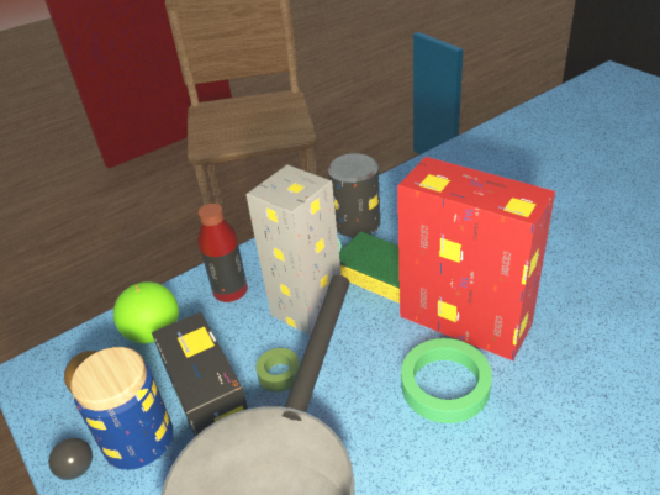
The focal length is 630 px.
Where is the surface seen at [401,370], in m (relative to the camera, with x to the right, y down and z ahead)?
(0.084, 0.144, 0.734)

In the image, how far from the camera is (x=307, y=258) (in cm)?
75.1

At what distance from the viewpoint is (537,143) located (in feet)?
3.71

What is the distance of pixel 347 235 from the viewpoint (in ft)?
3.15

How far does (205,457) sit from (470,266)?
344mm

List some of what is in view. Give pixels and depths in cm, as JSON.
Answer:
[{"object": "can", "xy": [355, 194], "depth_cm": 90.9}, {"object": "box", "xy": [471, 253], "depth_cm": 69.5}]

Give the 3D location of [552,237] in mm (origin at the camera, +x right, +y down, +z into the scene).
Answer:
(332, -15, 929)

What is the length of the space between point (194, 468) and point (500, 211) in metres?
0.40

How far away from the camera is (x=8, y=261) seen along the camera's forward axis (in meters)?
2.53

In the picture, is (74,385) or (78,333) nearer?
(74,385)

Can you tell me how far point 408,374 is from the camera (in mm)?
729

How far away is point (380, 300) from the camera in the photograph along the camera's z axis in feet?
2.82

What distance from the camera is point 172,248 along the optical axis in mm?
2502

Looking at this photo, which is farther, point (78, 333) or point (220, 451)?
point (78, 333)

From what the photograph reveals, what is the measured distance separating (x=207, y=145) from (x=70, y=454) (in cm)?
161.7

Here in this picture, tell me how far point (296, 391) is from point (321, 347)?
0.182 ft

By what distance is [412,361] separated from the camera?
744 mm
